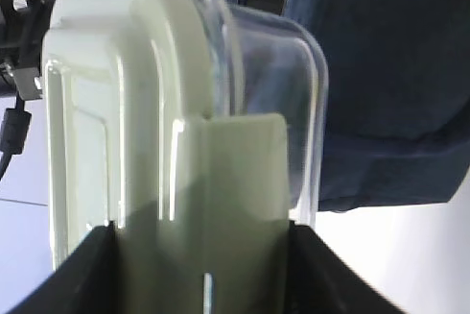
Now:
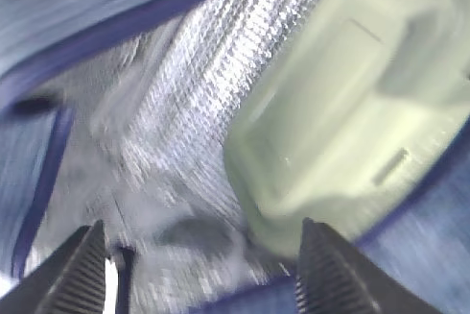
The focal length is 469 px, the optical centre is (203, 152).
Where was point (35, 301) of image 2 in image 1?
on the gripper
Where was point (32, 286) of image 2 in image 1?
on the gripper
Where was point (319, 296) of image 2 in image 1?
on the gripper
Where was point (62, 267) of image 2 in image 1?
on the gripper
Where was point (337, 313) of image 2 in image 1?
on the gripper
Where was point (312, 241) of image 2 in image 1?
on the gripper
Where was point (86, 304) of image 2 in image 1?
on the gripper
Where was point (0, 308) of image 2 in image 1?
on the gripper
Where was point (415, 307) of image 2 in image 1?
on the gripper
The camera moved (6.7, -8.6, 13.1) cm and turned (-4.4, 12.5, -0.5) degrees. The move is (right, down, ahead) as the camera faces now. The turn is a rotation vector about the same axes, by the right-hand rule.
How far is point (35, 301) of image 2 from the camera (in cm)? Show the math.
Match in image 1: it moves with the camera, so can't triangulate
Depth ≈ 8.1 cm
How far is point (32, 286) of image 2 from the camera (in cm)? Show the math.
Match in image 1: it moves with the camera, so can't triangulate
Depth ≈ 8.7 cm
